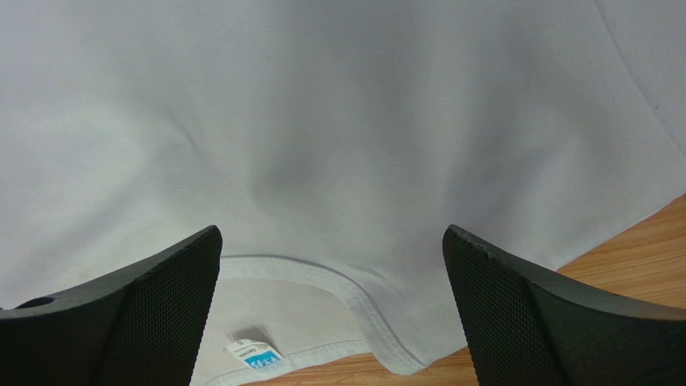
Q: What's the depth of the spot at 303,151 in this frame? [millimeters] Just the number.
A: 157
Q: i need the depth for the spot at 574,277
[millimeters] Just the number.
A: 165
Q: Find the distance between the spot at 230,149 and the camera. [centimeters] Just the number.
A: 16.3
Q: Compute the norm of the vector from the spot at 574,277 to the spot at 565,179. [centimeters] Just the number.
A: 4.9
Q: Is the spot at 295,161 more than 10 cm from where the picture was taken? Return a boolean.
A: true
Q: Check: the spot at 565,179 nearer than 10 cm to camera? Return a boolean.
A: false
